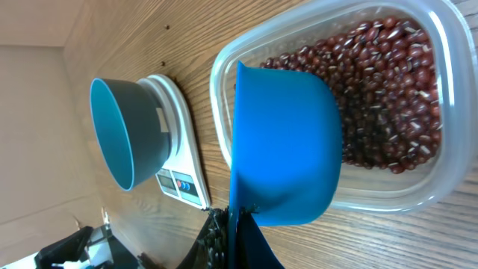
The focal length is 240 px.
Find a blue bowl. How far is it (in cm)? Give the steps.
Position in the image: (133, 142)
Edge pixels: (113, 80), (147, 178)
Span in pixels = √((147 − 113)² + (178 − 80)²) = 104 px
Real span ≈ 13.7 cm
Distance from the camera = focal length × real span / span in pixels = 240 × 13.7 / 104 = 31.6 cm
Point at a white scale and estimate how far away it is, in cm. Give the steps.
Position in the image: (180, 178)
Edge pixels: (157, 75), (186, 202)
Span in pixels = √((186 − 157)² + (202 − 75)²) = 130 px
Real span ≈ 21.6 cm
Distance from the camera = focal length × real span / span in pixels = 240 × 21.6 / 130 = 39.9 cm
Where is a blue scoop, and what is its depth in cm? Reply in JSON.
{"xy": [287, 127], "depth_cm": 10.5}
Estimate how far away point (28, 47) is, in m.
0.863
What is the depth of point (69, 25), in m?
0.737
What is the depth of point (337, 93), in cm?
16.7
